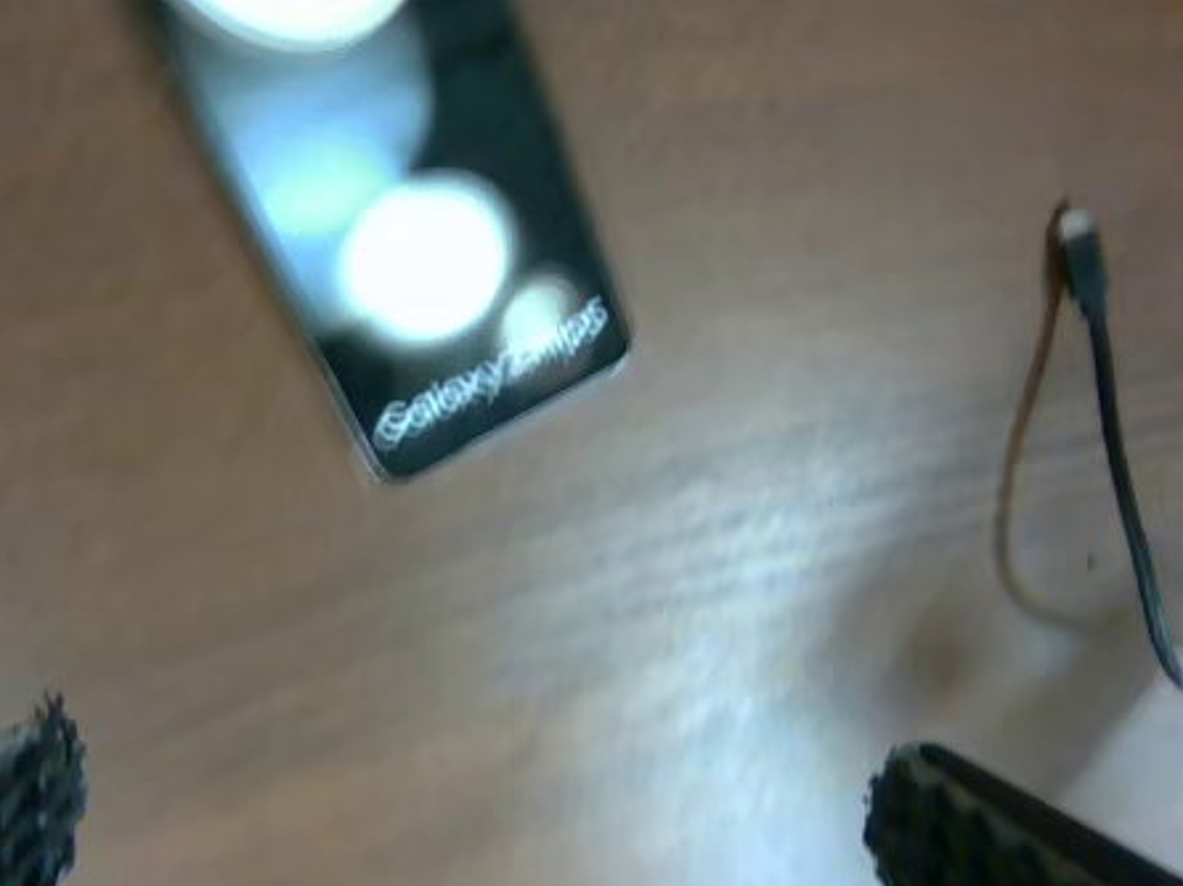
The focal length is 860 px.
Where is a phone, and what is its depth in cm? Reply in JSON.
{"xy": [367, 104], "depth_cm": 18.7}
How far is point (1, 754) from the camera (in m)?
0.083
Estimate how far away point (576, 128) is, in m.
0.208
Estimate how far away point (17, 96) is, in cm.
17.1
